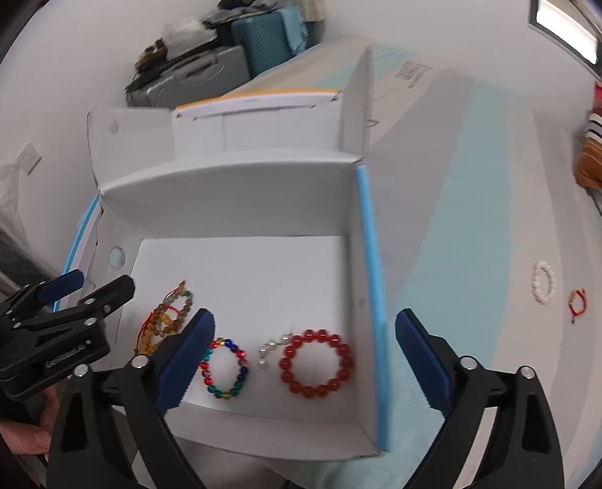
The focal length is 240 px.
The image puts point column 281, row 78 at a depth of 25 inches.
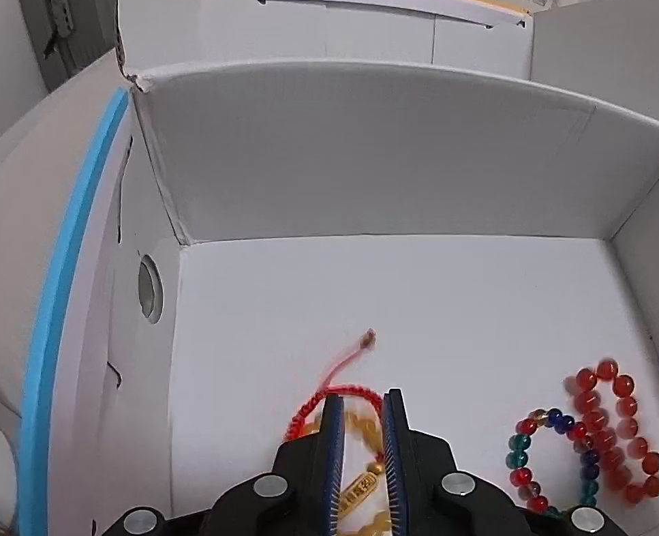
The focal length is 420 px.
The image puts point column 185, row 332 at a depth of 9 inches.
